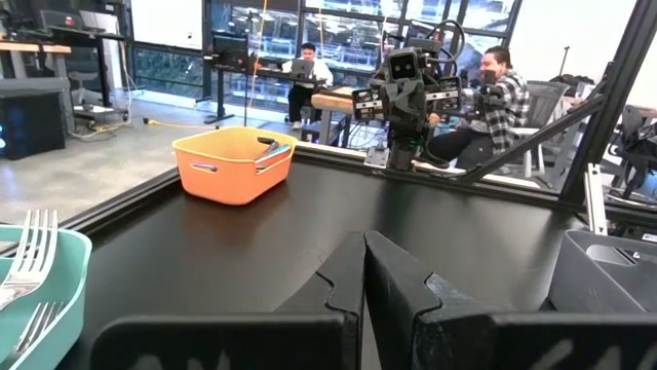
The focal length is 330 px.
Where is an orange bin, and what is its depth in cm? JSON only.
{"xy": [222, 178], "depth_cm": 48.4}
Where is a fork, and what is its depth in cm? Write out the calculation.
Position in the image: (31, 267)
Edges: (17, 298), (49, 215)
Size in pixels = √((49 − 17)² + (298 − 215)²) = 89 px
Physical size ≈ 6.6 cm
Distance from the camera = focal length × physical size ÷ size in pixels = 330 × 6.6 ÷ 89 = 24.5 cm
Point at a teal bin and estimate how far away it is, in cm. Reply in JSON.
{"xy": [63, 288], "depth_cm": 26.4}
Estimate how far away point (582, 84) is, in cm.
326.5
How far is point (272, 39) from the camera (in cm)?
407.5
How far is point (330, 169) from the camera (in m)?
0.740
